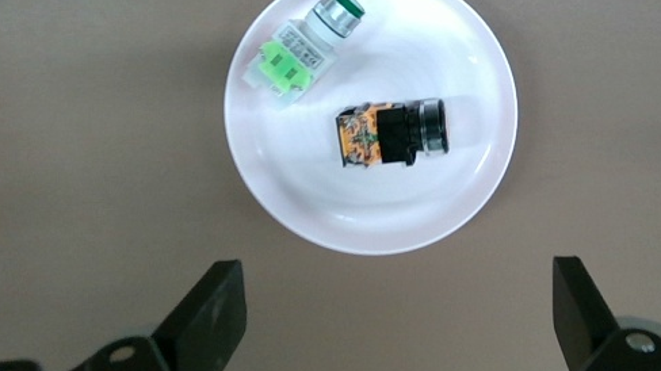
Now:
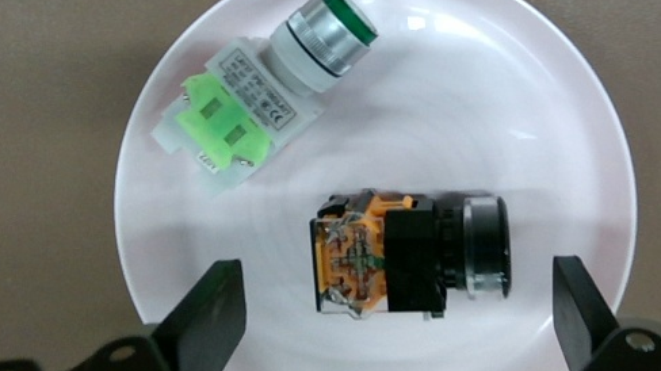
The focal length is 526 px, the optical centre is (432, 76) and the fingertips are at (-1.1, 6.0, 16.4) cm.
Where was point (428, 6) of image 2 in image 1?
out of view
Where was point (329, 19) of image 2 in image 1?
[337, 6]
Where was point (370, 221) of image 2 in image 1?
[368, 115]
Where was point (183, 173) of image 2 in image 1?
[260, 100]
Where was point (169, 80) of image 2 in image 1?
[249, 47]
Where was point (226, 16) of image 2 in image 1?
[278, 9]
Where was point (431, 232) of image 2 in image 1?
[402, 119]
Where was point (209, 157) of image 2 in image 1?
[277, 87]
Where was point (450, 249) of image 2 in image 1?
[413, 128]
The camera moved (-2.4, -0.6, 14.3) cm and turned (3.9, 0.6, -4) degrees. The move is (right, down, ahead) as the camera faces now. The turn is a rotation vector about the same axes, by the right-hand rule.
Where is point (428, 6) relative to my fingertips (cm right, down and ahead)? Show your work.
Same point in image 1: out of view, so can't triangulate
Estimated depth ≈ 18.9 cm
Right of the camera = (x - centre x) · depth / focal length = (428 - 432) · 18.9 / 526 = -0.1 cm
Down from the camera = (y - centre y) · depth / focal length = (6 - 76) · 18.9 / 526 = -2.5 cm
From the fingertips = (right, down, depth) - fingertips = (-0.1, -2.5, 18.9) - (-1.1, 6.0, 16.4) = (1.0, -8.5, 2.5) cm
Between the fingers? no
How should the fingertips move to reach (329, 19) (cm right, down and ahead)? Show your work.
Same point in image 1: (337, 6)
Lens distortion: small
With the camera's turn undone = (337, 6) rotated by (-3.9, -0.6, 4) degrees = (336, 35)
Parallax in y = 35 - 19 = 16 px
Pixels from centre = 35 - 76 = -41 px
Depth = (focal length · move down - pixels from centre · move ahead) / parallax = (526 · (-0.6) - (-41) · 14.3) / 16 = (-315.6 - (-586.3)) / 16 = 270.7 / 16 = 16.9 cm
Right of the camera = (x - centre x) · depth / focal length = (329 - 432) · 16.9 / 526 = -3.3 cm
Down from the camera = (y - centre y) · depth / focal length = (19 - 76) · 16.9 / 526 = -1.8 cm
From the fingertips = (right, down, depth) - fingertips = (-3.3, -1.8, 16.9) - (-1.1, 6.0, 16.4) = (-2.2, -7.8, 0.5) cm
Between the fingers? no
